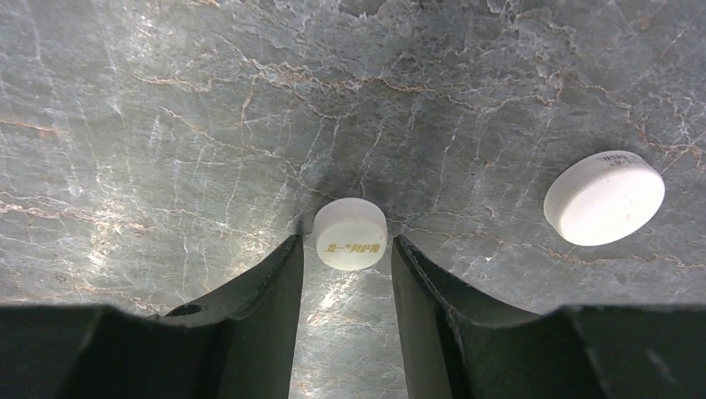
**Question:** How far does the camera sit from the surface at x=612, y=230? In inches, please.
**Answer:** 5.6

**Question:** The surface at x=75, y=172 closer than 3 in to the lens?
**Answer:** nope

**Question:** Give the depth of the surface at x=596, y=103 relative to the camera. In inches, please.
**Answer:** 4.8

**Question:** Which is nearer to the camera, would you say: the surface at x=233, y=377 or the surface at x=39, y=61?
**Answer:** surface at x=233, y=377

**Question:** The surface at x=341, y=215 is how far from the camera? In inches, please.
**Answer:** 5.3

